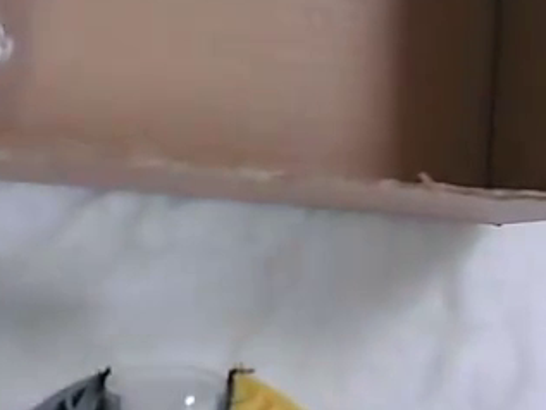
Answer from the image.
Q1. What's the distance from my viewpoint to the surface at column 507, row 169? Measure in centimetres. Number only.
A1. 17.3

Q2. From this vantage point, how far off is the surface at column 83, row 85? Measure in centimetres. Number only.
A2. 14.7

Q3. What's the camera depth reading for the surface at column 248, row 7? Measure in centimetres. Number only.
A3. 16.0

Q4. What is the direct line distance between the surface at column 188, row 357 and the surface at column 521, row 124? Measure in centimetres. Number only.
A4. 8.4

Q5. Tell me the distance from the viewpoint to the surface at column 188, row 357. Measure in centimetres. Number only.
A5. 14.9

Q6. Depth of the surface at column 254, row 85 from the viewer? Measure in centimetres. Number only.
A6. 15.9

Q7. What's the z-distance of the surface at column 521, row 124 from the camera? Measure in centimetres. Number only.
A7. 17.1

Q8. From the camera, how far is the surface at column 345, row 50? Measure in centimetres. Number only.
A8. 16.6

